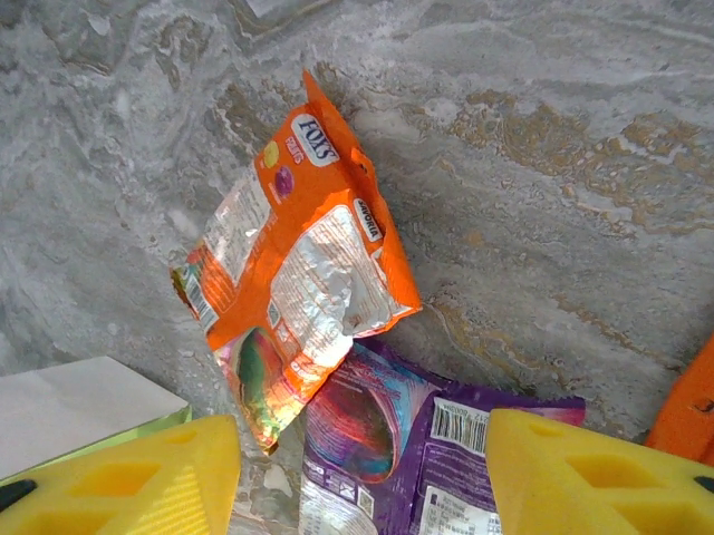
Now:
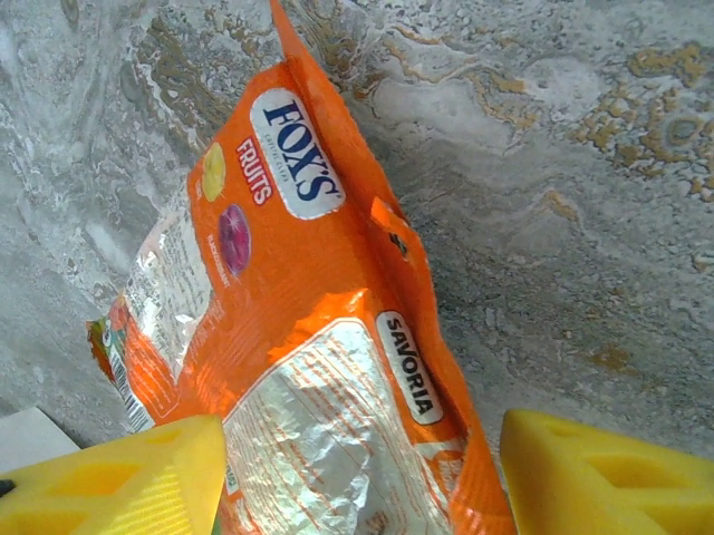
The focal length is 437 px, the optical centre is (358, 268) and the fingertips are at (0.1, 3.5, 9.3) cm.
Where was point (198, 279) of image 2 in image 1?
[261, 207]
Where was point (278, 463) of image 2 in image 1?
[305, 282]
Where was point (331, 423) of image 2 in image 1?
[332, 260]
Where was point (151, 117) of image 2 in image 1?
[222, 139]
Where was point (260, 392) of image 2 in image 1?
[297, 247]
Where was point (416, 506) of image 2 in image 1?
[374, 301]
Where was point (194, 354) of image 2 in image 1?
[255, 252]
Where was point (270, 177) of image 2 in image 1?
[303, 151]
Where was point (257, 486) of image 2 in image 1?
[292, 305]
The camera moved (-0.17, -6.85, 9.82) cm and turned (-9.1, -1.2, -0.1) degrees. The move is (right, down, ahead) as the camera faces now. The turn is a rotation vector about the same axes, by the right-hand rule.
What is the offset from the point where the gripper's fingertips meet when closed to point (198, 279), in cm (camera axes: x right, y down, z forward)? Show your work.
In image 1: (261, 207)
Lens distortion: small
Corrected for the turn = (261, 207) rotated by (9.1, 1.2, 0.1) degrees = (267, 134)
Shift in y = 134 - 279 = -145 px
Pixels from centre = 134 - 268 = -134 px
Depth = (focal length * move down - pixels from centre * move ahead) / shift = (437 * (-6.85) - (-134) * 9.82) / (-145) = (-2993.45 - (-1315.88)) / (-145) = -1677.57 / (-145) = 11.6 cm
Right of the camera = (x - centre x) * depth / focal length = (198 - 358) * 11.6 / 437 = -4.2 cm
Down from the camera = (y - centre y) * depth / focal length = (279 - 268) * 11.6 / 437 = 0.3 cm
Offset = (right, down, depth) - fingertips = (-4.2, 0.3, 11.6) - (0.1, 3.5, 9.3) = (-4.3, -3.2, 2.3) cm
Would the fingertips close on that exact spot? no
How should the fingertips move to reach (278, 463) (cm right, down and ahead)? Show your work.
In image 1: (305, 282)
Lens distortion: small
Corrected for the turn = (305, 282) rotated by (9.1, 1.2, 0.1) degrees = (314, 212)
Shift in y = 212 - 463 = -251 px
Pixels from centre = 212 - 268 = -56 px
Depth = (focal length * move down - pixels from centre * move ahead) / shift = (437 * (-6.85) - (-56) * 9.82) / (-251) = (-2993.45 - (-549.92)) / (-251) = -2443.53 / (-251) = 9.7 cm
Right of the camera = (x - centre x) * depth / focal length = (278 - 358) * 9.7 / 437 = -1.8 cm
Down from the camera = (y - centre y) * depth / focal length = (463 - 268) * 9.7 / 437 = 4.3 cm
Offset = (right, down, depth) - fingertips = (-1.8, 4.3, 9.7) - (0.1, 3.5, 9.3) = (-1.9, 0.8, 0.4) cm
Would the fingertips close on that exact spot? yes
